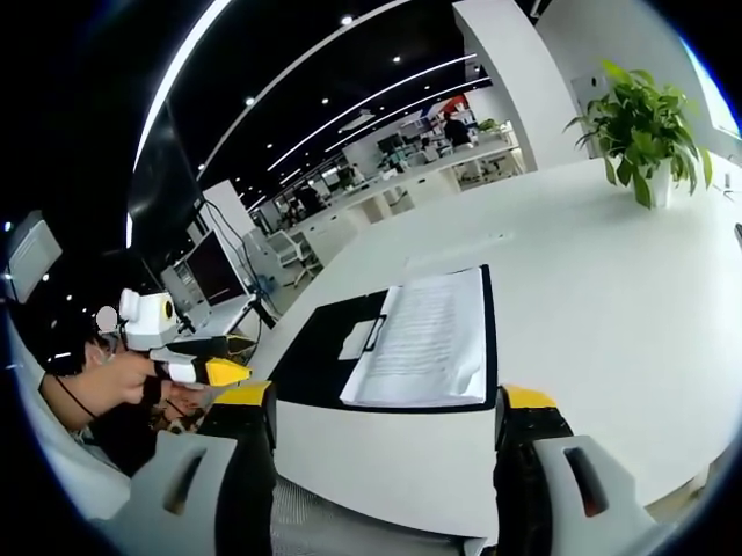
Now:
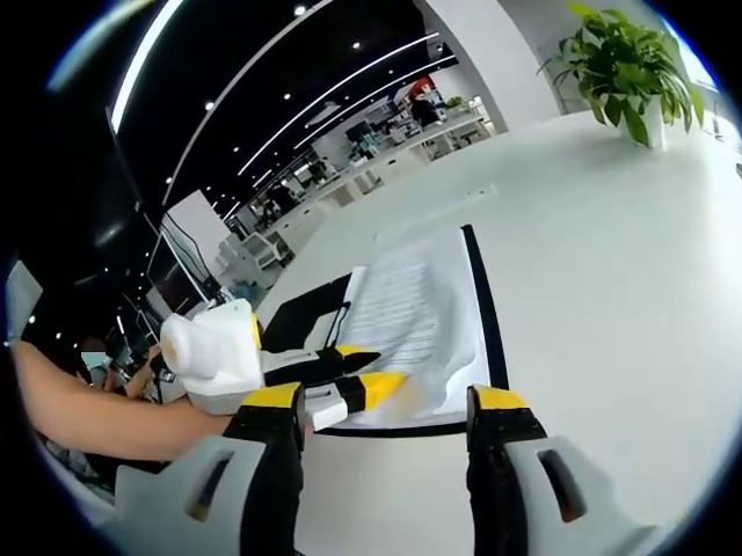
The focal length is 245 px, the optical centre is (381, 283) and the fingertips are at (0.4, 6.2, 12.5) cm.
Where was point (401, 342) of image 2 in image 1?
[427, 349]
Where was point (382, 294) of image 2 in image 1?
[412, 312]
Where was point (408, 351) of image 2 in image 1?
[432, 356]
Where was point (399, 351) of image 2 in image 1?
[424, 356]
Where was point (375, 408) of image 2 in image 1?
[404, 393]
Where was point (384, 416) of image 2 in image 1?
[410, 398]
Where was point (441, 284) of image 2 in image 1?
[460, 311]
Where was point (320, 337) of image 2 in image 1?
[359, 339]
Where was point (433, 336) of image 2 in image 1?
[450, 347]
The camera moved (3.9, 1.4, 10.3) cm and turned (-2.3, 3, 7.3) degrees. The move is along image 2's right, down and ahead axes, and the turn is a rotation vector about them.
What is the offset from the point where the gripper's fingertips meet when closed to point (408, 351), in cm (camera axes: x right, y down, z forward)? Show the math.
In image 1: (432, 356)
Lens distortion: too large to triangulate
Depth ~ 24.1 cm
Right of the camera ~ 2.8 cm
Down from the camera ~ 6.9 cm
Offset = (right, down, depth) - fingertips = (2.8, 6.9, 24.1) - (0.4, 6.2, 12.5) = (2.4, 0.7, 11.6) cm
If I closed now, would that point be between the fingertips? no
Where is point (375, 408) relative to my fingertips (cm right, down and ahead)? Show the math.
In image 1: (404, 393)
Lens distortion: too large to triangulate
Depth ~ 20.7 cm
Right of the camera ~ -0.6 cm
Down from the camera ~ 11.7 cm
Offset = (right, down, depth) - fingertips = (-0.6, 11.7, 20.7) - (0.4, 6.2, 12.5) = (-1.0, 5.5, 8.2) cm
If I closed now, would that point be between the fingertips? no
